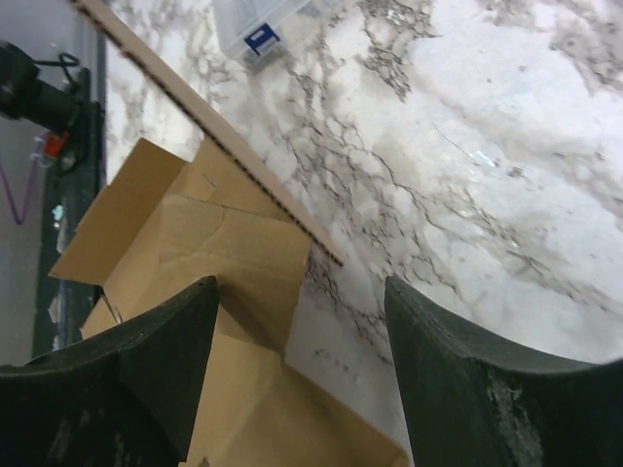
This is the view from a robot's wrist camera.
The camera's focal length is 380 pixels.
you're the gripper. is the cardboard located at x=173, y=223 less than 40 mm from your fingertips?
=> no
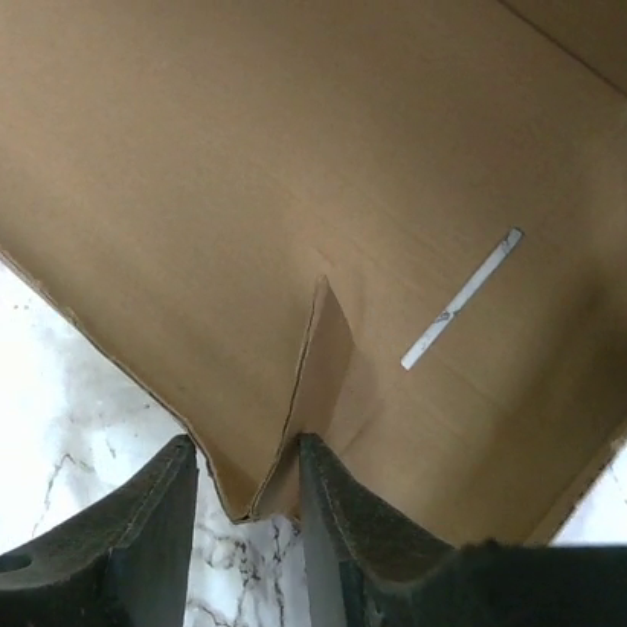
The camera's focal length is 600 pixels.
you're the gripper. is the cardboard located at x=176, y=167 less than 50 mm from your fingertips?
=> no
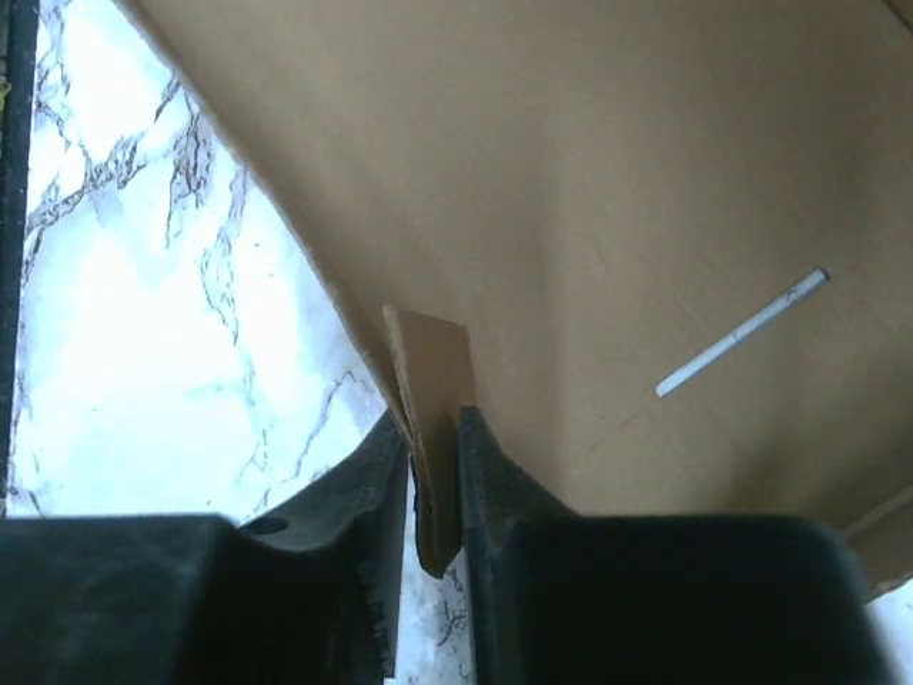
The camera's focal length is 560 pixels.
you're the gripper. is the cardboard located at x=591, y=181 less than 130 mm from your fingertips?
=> yes
